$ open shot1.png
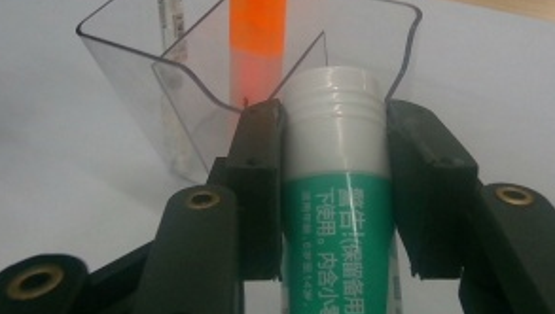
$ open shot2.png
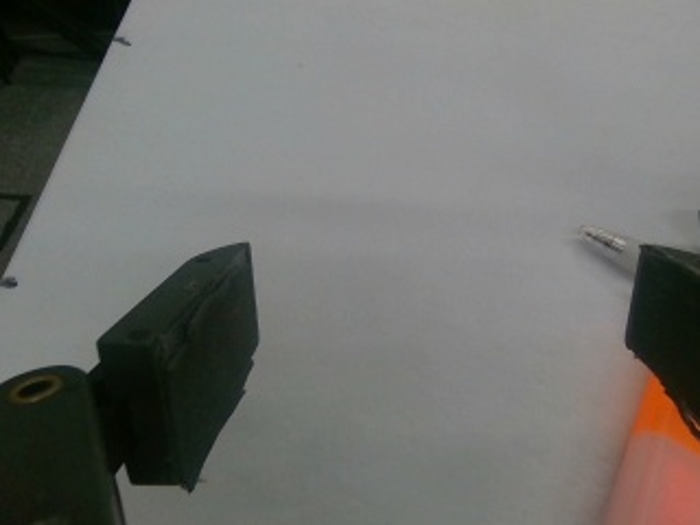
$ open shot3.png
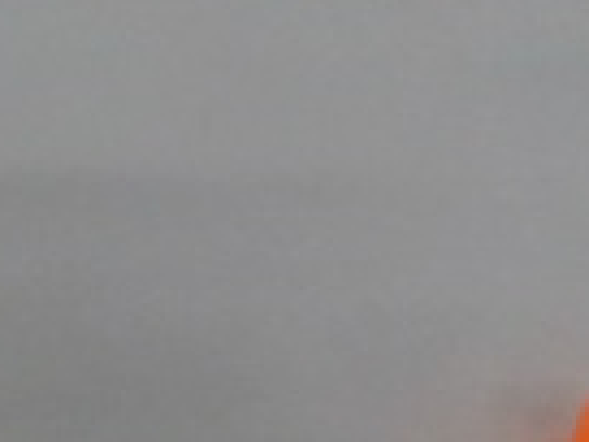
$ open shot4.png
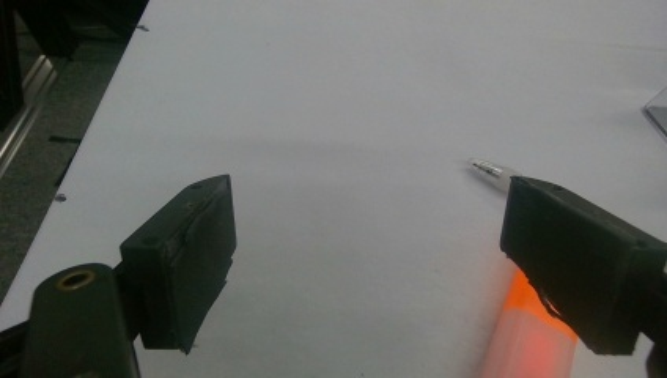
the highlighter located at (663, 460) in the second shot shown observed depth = 11 centimeters
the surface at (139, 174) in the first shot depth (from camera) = 25 centimeters
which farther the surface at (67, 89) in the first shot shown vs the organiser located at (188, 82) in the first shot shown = the surface at (67, 89) in the first shot shown
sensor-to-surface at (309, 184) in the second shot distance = 18 centimeters
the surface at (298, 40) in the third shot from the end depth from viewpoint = 23 centimeters
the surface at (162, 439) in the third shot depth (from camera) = 14 centimeters
